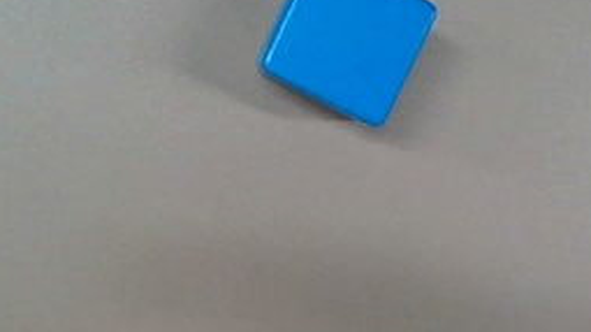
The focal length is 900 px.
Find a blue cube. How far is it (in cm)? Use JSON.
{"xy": [351, 35], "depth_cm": 32.1}
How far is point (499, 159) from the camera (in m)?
0.392
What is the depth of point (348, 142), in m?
0.379
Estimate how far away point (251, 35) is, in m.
0.363
